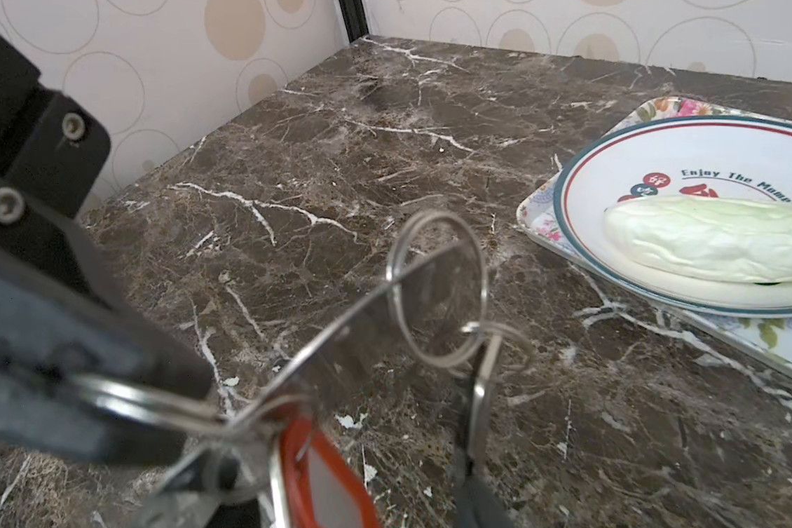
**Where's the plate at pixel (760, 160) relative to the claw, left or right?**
Right.

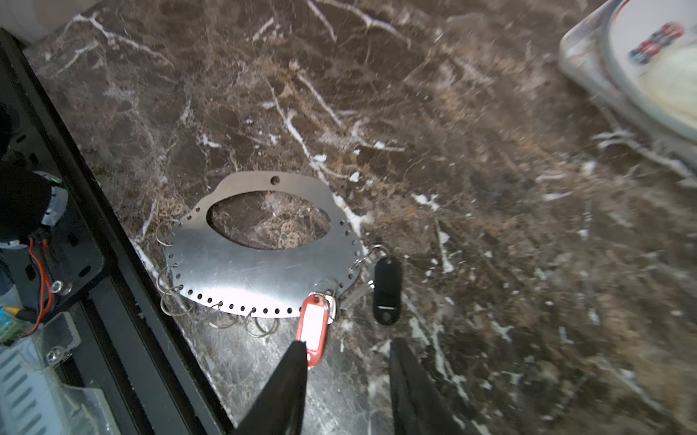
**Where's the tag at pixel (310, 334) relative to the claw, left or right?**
Left.

